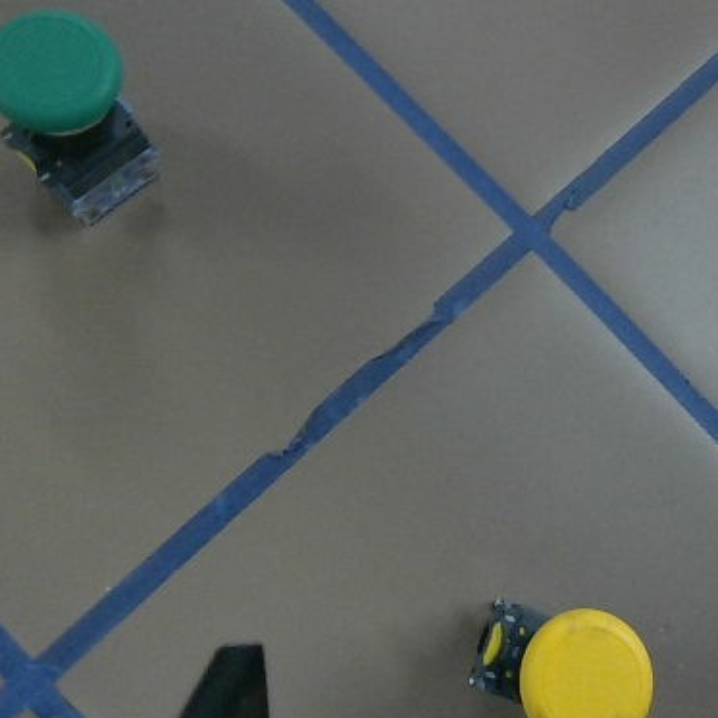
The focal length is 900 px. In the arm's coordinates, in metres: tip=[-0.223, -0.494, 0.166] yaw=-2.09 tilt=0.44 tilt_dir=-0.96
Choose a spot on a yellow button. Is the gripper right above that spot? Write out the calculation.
Yellow button: pixel (588, 676)
Where the gripper would land: (413, 633)
Offset right in the image ≈ 0.040 m
Offset up in the image ≈ -0.011 m
Image right, in the arm's axes = (cos(yaw), sin(yaw)) = (cos(-2.09), sin(-2.09)) = (-0.496, -0.868)
Image up, in the arm's axes = (-sin(yaw), cos(yaw)) = (0.868, -0.496)
Move = offset right × image right + offset up × image up = 0.040 × (-0.496, -0.868) + (-0.011) × (0.868, -0.496) = (-0.029, -0.029) m
Target = tip + move = (-0.223, -0.494) + (-0.029, -0.029) = (-0.252, -0.523) m
Length of the move = √((-0.029)² + (-0.029)²) = 0.041 m
Lined up (within 0.02 m)? 0.041 ≥ 0.02, so no
